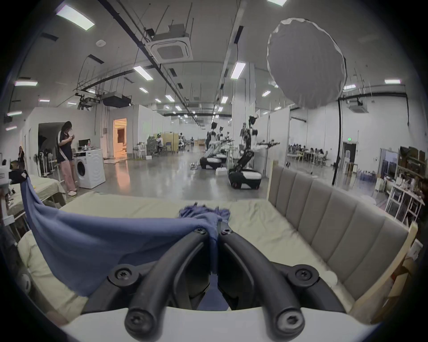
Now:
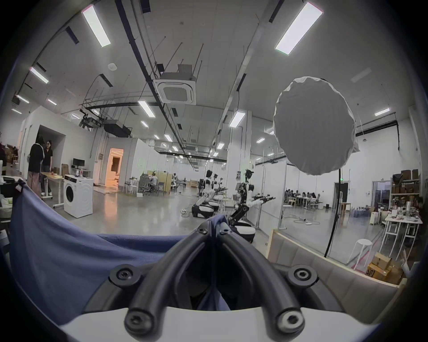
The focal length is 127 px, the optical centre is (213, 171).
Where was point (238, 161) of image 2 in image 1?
[244, 114]
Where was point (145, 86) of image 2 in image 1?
[138, 51]
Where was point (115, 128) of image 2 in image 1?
[114, 100]
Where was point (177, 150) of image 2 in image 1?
[180, 109]
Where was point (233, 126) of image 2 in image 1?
[235, 77]
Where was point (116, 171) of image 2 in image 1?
[123, 142]
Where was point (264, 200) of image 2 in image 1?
[268, 145]
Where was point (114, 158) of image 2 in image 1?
[119, 130]
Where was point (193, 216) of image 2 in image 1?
[202, 168]
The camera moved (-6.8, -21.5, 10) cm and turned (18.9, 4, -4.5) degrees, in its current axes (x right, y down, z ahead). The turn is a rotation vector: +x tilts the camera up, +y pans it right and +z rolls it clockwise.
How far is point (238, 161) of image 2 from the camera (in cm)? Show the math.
In image 1: (244, 114)
Lens distortion: too large to triangulate
Depth ≈ 632.2 cm
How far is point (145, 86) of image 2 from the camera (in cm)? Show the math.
In image 1: (138, 51)
Lens distortion: too large to triangulate
Depth ≈ 450.0 cm
